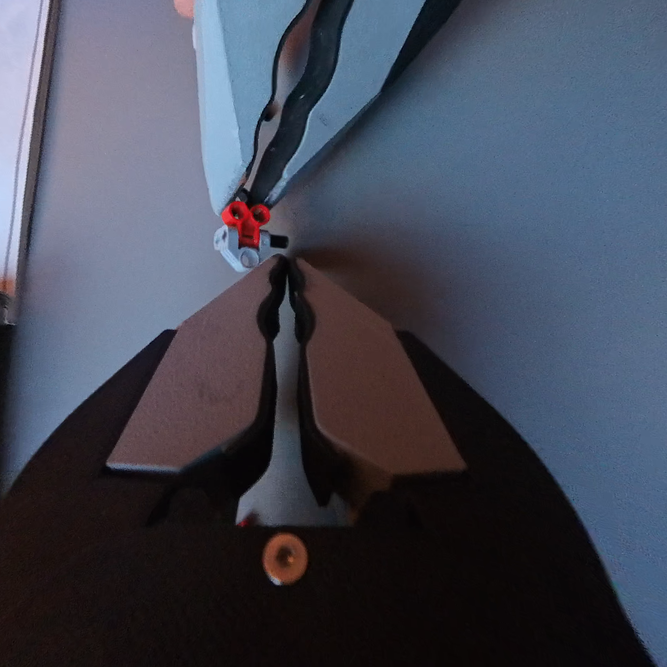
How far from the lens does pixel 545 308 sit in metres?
0.138

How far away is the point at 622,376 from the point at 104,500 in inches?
5.77

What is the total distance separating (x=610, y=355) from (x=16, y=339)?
0.243 metres

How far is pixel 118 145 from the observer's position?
0.565ft

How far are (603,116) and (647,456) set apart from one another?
0.381 ft

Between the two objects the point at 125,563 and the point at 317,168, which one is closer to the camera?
the point at 125,563

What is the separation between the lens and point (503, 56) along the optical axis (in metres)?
0.150

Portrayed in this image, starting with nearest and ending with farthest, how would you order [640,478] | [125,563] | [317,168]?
[125,563], [640,478], [317,168]

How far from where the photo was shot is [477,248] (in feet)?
0.471

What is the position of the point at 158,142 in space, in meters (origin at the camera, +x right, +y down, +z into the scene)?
(-0.088, -0.096, 0.169)

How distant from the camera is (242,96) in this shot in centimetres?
10.1

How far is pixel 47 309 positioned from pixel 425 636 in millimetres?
195

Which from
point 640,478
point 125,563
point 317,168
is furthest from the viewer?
point 317,168

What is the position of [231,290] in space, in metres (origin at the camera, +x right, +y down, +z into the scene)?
(-0.031, -0.013, 0.107)

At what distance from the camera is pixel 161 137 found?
0.169 m

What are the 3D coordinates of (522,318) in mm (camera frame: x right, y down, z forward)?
(63, -6, 139)

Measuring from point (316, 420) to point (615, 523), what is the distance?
4.24 inches

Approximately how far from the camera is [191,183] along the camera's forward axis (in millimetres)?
163

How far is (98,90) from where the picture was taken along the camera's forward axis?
17.8 centimetres

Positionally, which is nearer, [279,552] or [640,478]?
[279,552]

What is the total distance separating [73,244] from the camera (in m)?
0.169

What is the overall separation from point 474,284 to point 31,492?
0.448ft
